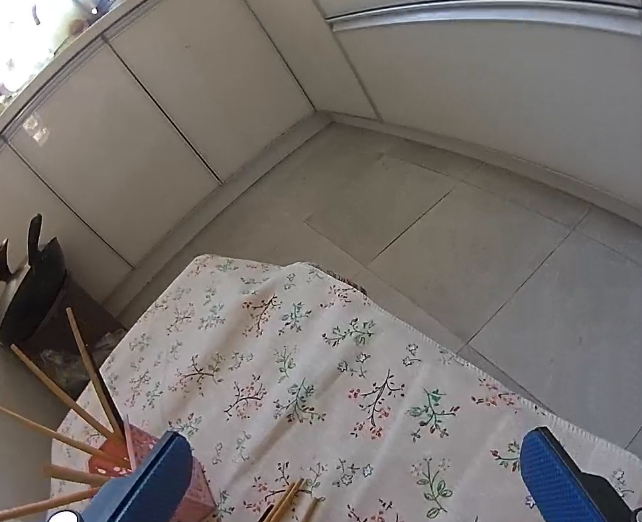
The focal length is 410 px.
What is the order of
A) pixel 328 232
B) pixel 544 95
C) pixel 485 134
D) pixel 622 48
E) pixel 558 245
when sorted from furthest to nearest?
pixel 328 232, pixel 485 134, pixel 558 245, pixel 544 95, pixel 622 48

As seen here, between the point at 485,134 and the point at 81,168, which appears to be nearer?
the point at 485,134

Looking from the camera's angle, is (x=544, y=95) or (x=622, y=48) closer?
(x=622, y=48)

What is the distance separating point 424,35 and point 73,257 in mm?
1150

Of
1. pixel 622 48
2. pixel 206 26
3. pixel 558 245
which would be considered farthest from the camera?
pixel 206 26

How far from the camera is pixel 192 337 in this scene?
0.501 meters

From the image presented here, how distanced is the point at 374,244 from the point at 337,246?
9.7cm

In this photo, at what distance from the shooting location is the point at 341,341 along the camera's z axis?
375mm

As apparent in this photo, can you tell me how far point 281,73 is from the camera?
49.04 inches

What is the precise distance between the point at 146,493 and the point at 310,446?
0.267 m

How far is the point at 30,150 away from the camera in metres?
0.947

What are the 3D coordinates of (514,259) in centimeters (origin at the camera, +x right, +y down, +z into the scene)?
(33.7, -1.0, 66.3)

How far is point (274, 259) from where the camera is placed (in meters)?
1.028

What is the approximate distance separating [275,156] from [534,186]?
0.874 m

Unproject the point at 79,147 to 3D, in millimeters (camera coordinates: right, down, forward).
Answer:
(-713, -359, 1030)

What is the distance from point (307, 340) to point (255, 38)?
3.629 ft

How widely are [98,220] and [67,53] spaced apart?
0.535 meters

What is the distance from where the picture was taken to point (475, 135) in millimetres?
766

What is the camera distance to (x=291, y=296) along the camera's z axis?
0.470m

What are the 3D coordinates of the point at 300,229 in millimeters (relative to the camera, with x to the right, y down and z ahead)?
(-54, -81, 1056)

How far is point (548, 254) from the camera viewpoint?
63.0 cm

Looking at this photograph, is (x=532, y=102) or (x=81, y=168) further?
(x=81, y=168)

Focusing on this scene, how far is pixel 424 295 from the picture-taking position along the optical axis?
711 millimetres
